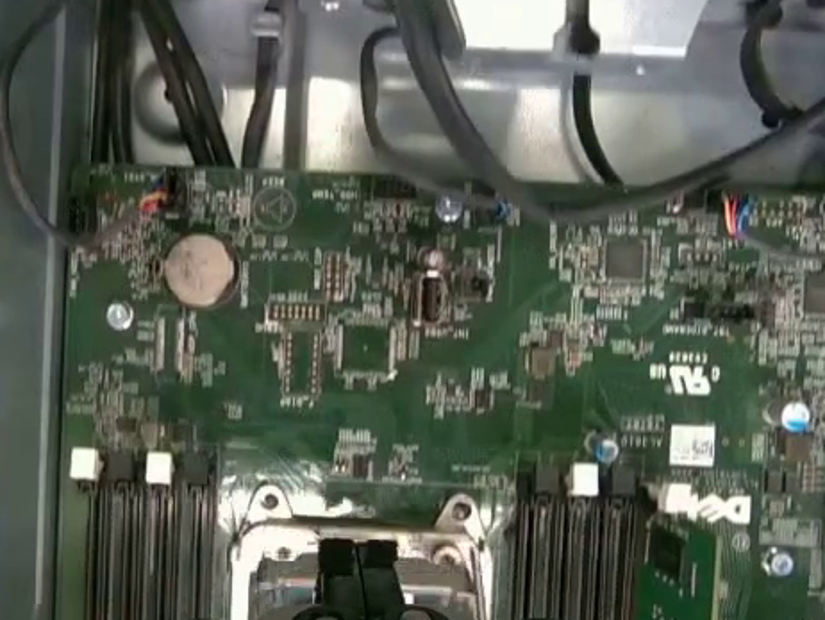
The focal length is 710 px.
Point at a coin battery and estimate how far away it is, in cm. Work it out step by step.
Pixel: (199, 268)
Edge pixels: (163, 270), (238, 270)
Size in pixels = 238 − 163 = 75 px
True size ≈ 2.1 cm
Distance = focal length × true size ÷ size in pixels = 710 × 2.1 ÷ 75 = 19.9 cm
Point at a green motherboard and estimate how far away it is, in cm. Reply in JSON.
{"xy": [358, 345], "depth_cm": 20.6}
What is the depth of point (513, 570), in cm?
20.4
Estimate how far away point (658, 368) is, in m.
0.204
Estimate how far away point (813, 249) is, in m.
0.204
